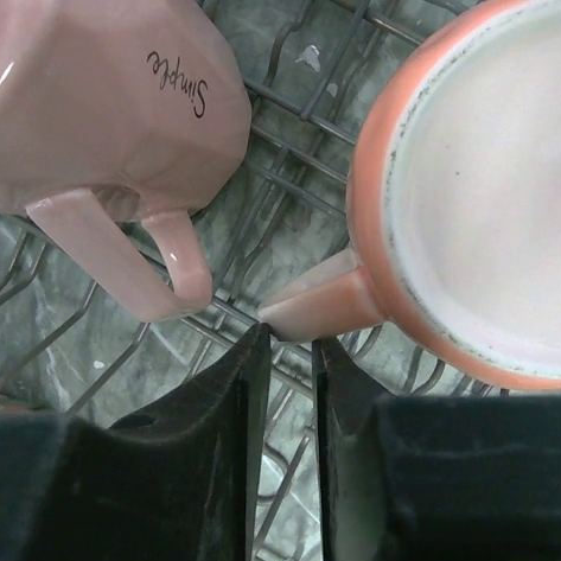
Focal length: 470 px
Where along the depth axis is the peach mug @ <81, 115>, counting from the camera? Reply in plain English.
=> The peach mug @ <81, 115> has a depth from the camera of 9.1 centimetres.
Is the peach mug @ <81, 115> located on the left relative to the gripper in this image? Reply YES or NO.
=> YES
